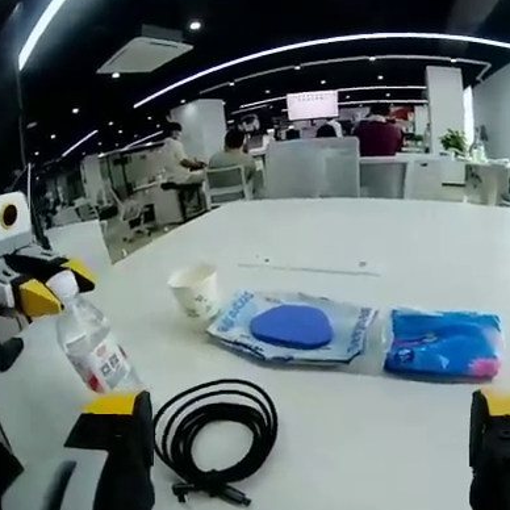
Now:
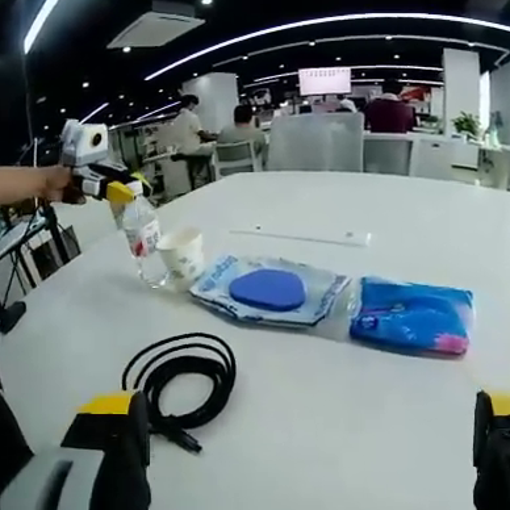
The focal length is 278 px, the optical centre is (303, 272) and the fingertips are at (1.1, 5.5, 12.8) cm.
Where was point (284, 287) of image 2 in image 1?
[310, 323]
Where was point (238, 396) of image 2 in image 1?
[280, 443]
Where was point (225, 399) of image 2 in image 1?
[268, 449]
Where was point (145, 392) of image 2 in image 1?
[176, 445]
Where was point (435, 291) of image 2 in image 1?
[465, 318]
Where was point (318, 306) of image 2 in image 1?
[350, 342]
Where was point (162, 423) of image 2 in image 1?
[203, 480]
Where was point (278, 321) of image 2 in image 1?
[310, 360]
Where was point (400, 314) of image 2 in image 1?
[433, 344]
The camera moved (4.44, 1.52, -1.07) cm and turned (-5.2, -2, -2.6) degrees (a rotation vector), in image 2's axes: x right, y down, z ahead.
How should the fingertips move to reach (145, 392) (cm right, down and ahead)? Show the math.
In image 1: (176, 445)
Lens distortion: too large to triangulate
Depth ≈ 23.9 cm
Right of the camera ≈ -16.8 cm
Down from the camera ≈ 12.8 cm
From the fingertips = (right, down, depth) - fingertips = (-16.8, 12.8, 23.9) - (1.1, 5.5, 12.8) = (-17.9, 7.3, 11.1) cm
Between the fingers? no
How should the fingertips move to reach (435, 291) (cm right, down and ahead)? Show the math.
In image 1: (465, 318)
Lens distortion: too large to triangulate
Depth ≈ 28.7 cm
Right of the camera ≈ 14.8 cm
Down from the camera ≈ 2.1 cm
From the fingertips = (right, down, depth) - fingertips = (14.8, 2.1, 28.7) - (1.1, 5.5, 12.8) = (13.7, -3.4, 15.9) cm
Between the fingers? no
